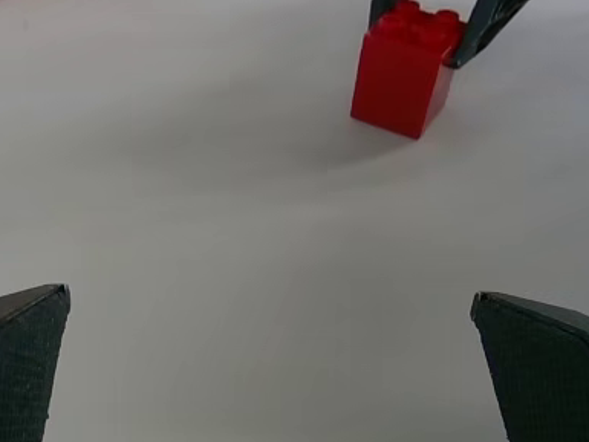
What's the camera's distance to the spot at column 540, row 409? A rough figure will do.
Estimated at 3 in.
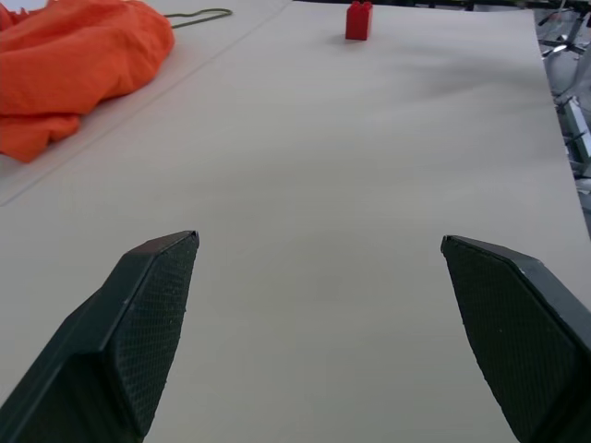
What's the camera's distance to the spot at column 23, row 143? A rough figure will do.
Estimated at 13 in.
